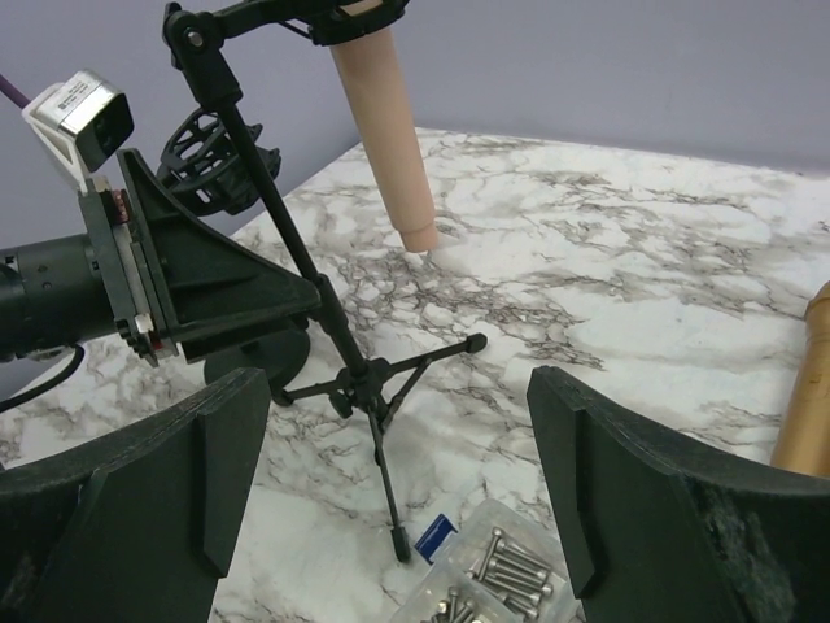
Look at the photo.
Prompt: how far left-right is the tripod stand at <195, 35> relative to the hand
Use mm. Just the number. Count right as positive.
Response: -89

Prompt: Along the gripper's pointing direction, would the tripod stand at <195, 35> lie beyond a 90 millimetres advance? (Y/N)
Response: Y

